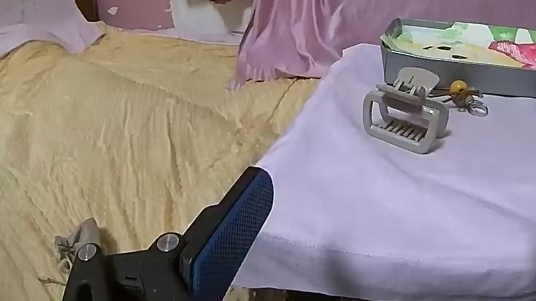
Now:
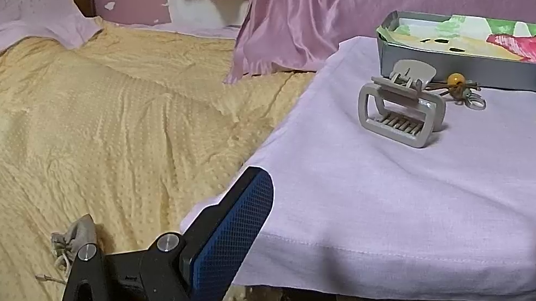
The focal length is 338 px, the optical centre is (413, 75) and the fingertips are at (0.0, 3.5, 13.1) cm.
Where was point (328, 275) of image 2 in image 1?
[332, 277]
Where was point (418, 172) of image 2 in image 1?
[422, 178]
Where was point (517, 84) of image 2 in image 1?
[518, 91]
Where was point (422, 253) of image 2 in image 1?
[425, 255]
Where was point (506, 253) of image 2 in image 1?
[507, 255]
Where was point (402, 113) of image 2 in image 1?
[405, 120]
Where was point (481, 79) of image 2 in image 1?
[483, 86]
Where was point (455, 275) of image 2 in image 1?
[457, 276]
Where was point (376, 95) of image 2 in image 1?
[380, 102]
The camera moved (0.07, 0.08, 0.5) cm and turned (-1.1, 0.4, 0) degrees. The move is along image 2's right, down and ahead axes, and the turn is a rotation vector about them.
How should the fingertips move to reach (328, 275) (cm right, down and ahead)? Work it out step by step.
Match in image 1: (332, 277)
Lens distortion: too large to triangulate
Estimated depth ≈ 14.9 cm
Right of the camera ≈ -4.4 cm
Down from the camera ≈ 10.4 cm
From the fingertips = (right, down, depth) − fingertips = (-4.4, 10.4, 14.9) − (0.0, 3.5, 13.1) = (-4.4, 6.9, 1.8) cm
If I closed now, would that point be between the fingertips? no
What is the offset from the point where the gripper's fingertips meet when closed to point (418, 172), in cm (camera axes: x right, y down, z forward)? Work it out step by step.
Match in image 1: (422, 178)
Lens distortion: small
Corrected for the turn = (422, 178) rotated by (1.1, -0.4, 0) degrees = (420, 171)
Parallax in x = 420 − 418 = 2 px, too small to triangulate
Estimated depth ≈ 20.9 cm
Right of the camera ≈ 0.3 cm
Down from the camera ≈ 6.2 cm
From the fingertips = (right, down, depth) − fingertips = (0.3, 6.2, 20.9) − (0.0, 3.5, 13.1) = (0.3, 2.7, 7.8) cm
If I closed now, would that point be between the fingertips? no
